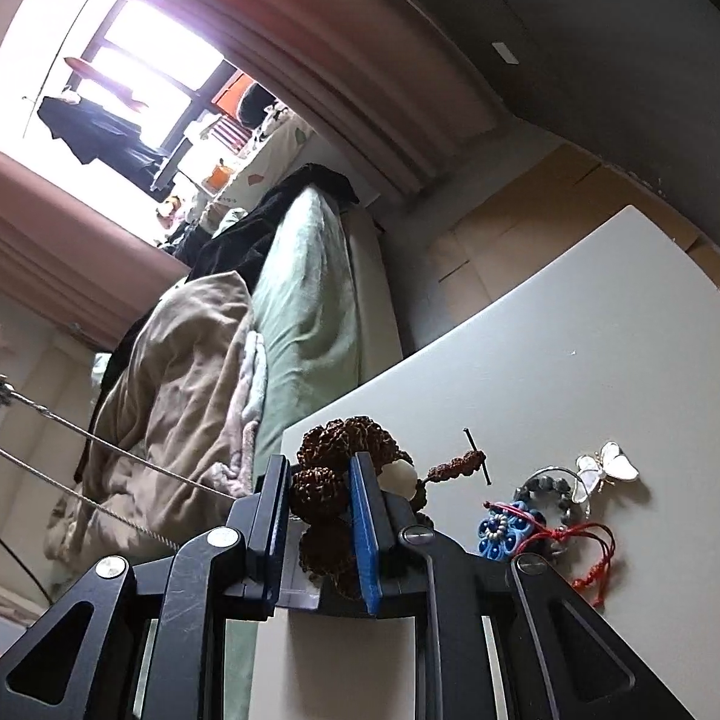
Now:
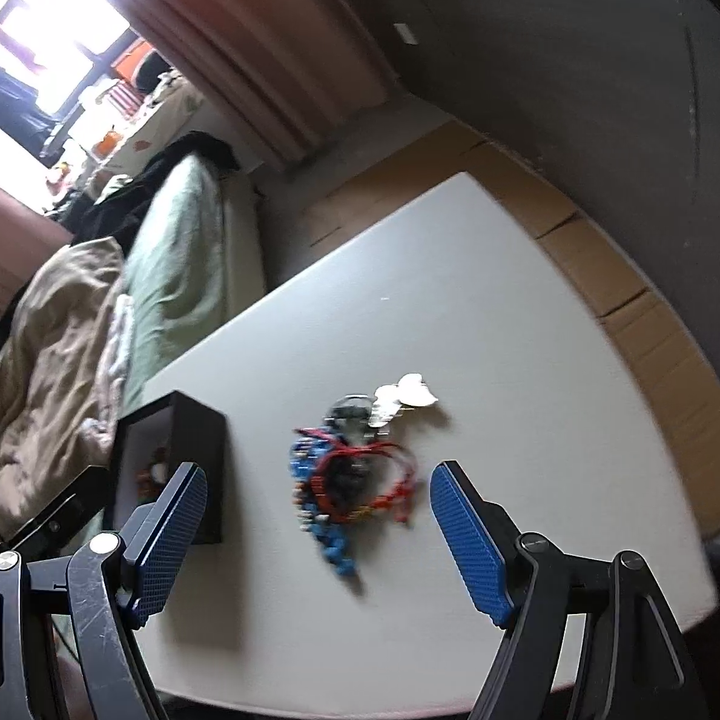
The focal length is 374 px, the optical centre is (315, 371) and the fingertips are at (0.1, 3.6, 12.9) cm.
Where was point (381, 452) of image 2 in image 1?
[585, 533]
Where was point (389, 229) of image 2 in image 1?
[559, 274]
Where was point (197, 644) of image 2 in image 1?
out of view
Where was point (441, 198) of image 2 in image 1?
[611, 238]
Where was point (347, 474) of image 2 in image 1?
[540, 554]
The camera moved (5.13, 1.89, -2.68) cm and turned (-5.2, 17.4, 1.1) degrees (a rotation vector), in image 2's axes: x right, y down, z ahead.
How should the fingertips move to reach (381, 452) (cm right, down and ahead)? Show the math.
In image 1: (585, 533)
Lens distortion: too large to triangulate
Depth by eye ≈ 20.6 cm
Right of the camera ≈ 3.7 cm
Down from the camera ≈ 4.6 cm
Offset = (right, down, depth) - fingertips = (3.7, 4.6, 20.6) - (0.1, 3.6, 12.9) = (3.6, 1.0, 7.7) cm
Between the fingers? no
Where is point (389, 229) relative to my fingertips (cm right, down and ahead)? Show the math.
In image 1: (559, 274)
Lens distortion: too large to triangulate
Depth by eye ≈ 30.3 cm
Right of the camera ≈ 6.4 cm
Down from the camera ≈ -12.2 cm
Offset = (right, down, depth) - fingertips = (6.4, -12.2, 30.3) - (0.1, 3.6, 12.9) = (6.3, -15.8, 17.4) cm
Between the fingers? no
